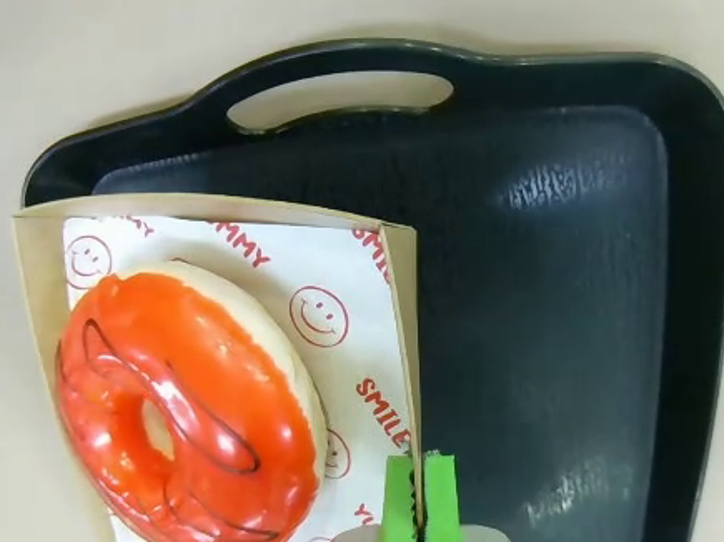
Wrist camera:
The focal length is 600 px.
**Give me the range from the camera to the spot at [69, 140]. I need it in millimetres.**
224mm

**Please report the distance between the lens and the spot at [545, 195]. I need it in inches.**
9.0in

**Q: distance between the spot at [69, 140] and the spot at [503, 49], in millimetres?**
175mm

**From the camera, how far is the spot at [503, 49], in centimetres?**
21.7cm

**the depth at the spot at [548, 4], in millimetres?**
209mm

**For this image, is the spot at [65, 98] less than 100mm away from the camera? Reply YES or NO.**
NO

